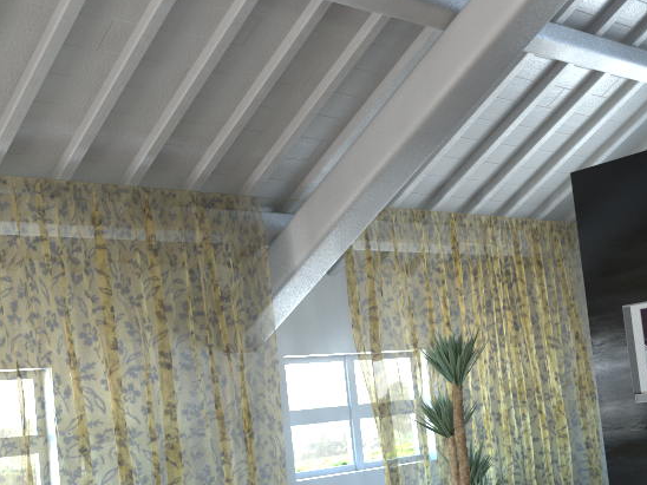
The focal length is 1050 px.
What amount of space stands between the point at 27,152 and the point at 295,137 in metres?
1.59

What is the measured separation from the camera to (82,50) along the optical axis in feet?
17.8

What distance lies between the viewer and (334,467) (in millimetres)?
8069

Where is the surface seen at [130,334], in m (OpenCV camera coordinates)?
(-2.07, 1.00, 11.44)

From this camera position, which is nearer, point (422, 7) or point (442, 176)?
point (422, 7)

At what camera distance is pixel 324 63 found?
6.21m

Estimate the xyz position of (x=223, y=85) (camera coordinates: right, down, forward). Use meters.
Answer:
(-0.56, -0.88, 6.05)

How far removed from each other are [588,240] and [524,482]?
848 cm

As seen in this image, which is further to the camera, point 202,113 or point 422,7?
point 202,113

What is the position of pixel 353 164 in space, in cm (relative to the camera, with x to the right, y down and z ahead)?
(19, -47, 645)

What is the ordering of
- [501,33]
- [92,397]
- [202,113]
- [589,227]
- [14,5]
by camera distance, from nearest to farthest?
[14,5] < [501,33] < [202,113] < [589,227] < [92,397]

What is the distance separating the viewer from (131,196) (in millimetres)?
10867

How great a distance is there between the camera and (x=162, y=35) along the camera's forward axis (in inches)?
219

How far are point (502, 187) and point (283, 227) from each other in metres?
2.05

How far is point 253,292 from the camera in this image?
12.1m

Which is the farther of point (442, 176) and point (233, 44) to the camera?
point (442, 176)

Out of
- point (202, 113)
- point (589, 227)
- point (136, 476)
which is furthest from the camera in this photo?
point (136, 476)

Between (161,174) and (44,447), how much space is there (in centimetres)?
519

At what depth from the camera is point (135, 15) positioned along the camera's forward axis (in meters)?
5.38

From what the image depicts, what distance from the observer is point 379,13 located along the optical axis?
222 inches

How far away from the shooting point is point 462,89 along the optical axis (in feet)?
19.4

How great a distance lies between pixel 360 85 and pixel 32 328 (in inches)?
202

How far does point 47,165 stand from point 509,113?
3.19 metres
